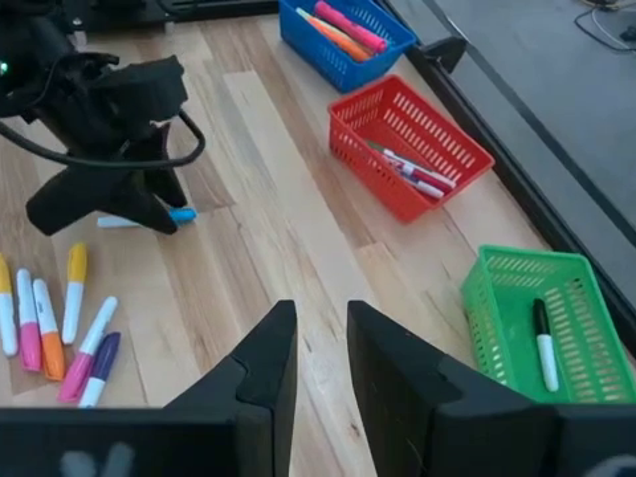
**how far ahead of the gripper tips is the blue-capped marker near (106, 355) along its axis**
18.2 cm.

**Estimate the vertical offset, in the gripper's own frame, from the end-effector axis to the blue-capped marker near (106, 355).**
Down by 14.4 cm.

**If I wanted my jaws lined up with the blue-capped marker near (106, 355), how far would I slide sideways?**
Left by 14.4 cm.

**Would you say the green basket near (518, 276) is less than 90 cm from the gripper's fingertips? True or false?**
True.

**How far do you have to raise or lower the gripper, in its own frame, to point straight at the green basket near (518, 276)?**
Down by 12.5 cm.

